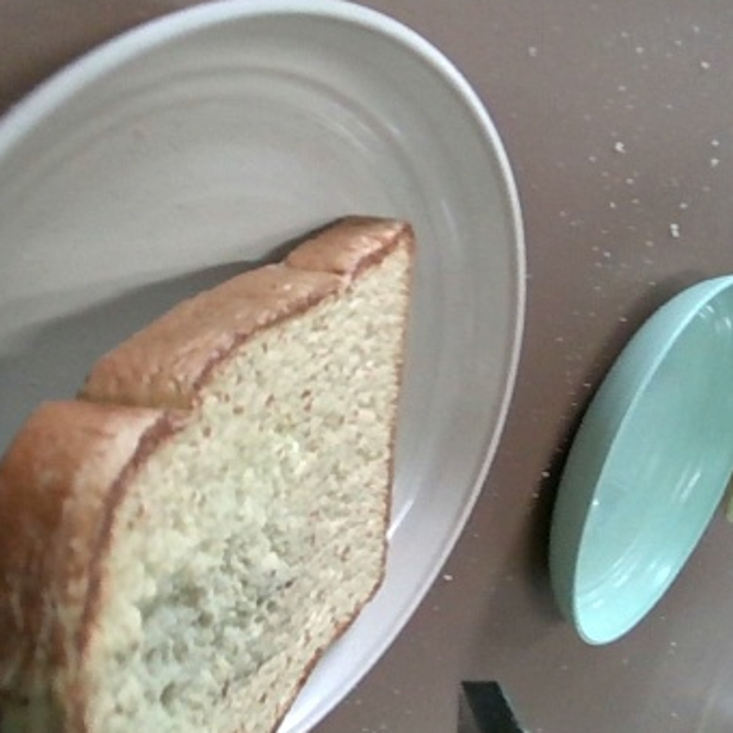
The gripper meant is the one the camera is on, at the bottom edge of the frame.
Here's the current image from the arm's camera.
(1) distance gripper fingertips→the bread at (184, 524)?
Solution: It's 5 cm.
